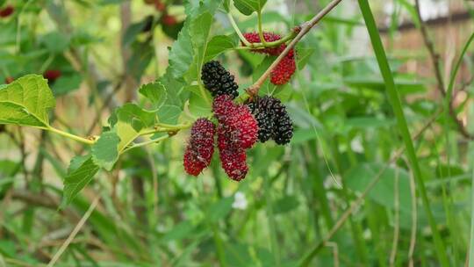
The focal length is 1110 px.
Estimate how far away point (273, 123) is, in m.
0.47
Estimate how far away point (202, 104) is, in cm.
48.3
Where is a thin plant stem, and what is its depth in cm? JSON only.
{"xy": [69, 135], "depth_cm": 47.2}
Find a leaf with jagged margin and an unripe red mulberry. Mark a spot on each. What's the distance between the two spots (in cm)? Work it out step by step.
Leaf with jagged margin: pixel (181, 52), depth ≈ 46.7 cm
Unripe red mulberry: pixel (199, 147), depth ≈ 46.0 cm
Gap in the image plane ≈ 4.1 cm
Depth gap = 46.7 - 46.0 = 0.7 cm
Straight-line distance = √(gap in the image plane² + depth gap²) = √(4.1² + 0.7²) = 4.2 cm
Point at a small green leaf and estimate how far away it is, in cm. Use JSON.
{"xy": [78, 177], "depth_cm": 46.8}
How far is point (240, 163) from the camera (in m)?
0.46
